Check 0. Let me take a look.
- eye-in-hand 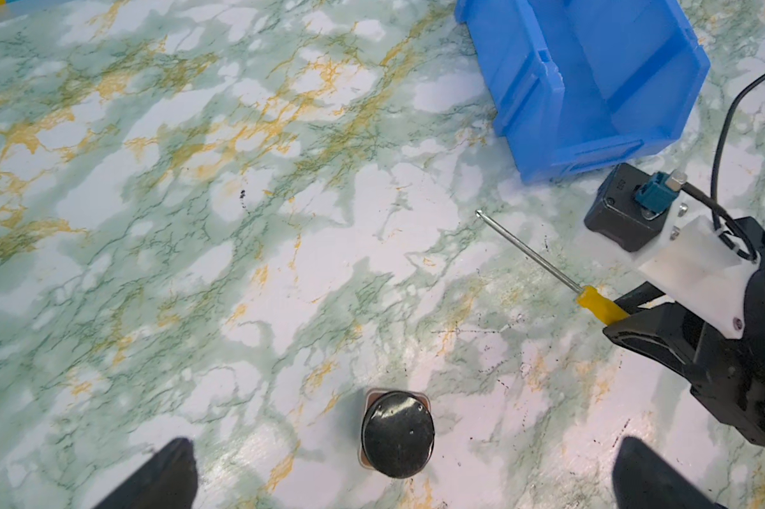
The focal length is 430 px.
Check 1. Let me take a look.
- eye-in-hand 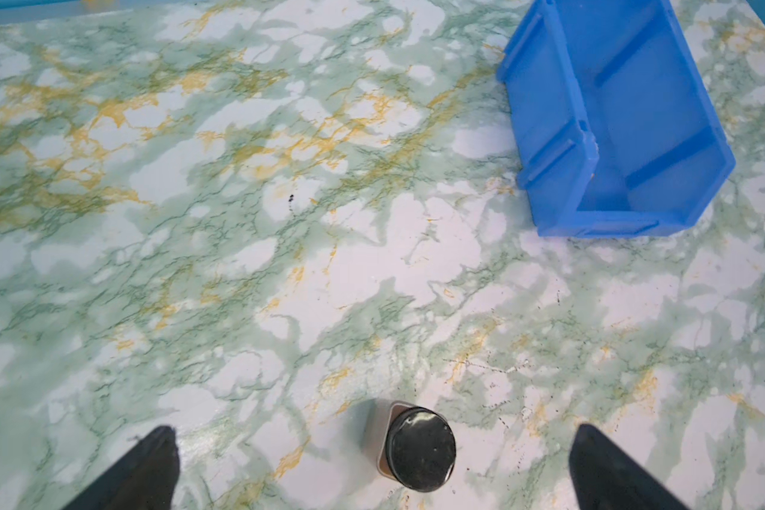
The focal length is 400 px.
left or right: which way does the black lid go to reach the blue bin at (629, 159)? right
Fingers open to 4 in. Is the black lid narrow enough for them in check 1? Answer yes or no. yes
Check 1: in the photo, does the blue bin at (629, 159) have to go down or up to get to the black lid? down
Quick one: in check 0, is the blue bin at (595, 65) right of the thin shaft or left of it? right
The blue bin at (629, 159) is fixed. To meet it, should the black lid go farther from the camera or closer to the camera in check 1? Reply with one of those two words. farther
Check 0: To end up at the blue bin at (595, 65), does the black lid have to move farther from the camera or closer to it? farther
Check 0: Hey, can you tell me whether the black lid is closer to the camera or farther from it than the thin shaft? closer
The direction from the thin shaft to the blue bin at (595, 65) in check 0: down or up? up
